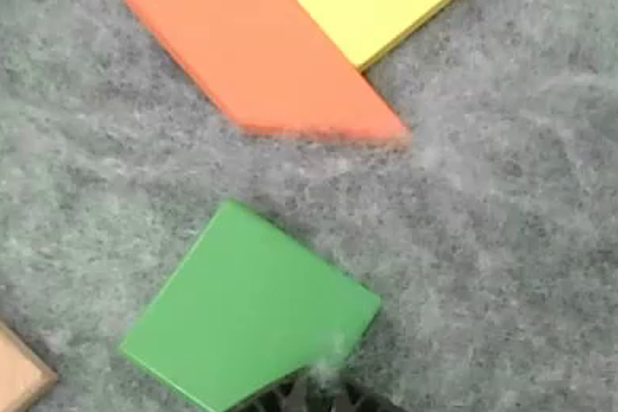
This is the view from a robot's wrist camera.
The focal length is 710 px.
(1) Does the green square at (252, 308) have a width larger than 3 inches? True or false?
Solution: False.
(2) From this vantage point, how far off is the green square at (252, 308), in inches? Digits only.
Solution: 5.2
